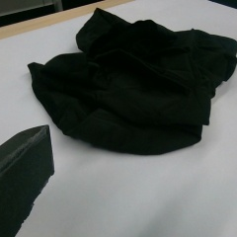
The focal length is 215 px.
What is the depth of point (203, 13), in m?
0.49
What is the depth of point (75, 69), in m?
0.22
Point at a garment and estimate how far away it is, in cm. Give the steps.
Pixel: (136, 84)
Opposite edges: (114, 150), (141, 20)
Apparent size = √((141 − 114)² + (150 − 20)²) = 133 px
Physical size ≈ 14.1 cm
Depth = focal length × physical size / apparent size = 215 × 14.1 / 133 = 22.8 cm
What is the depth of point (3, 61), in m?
0.30
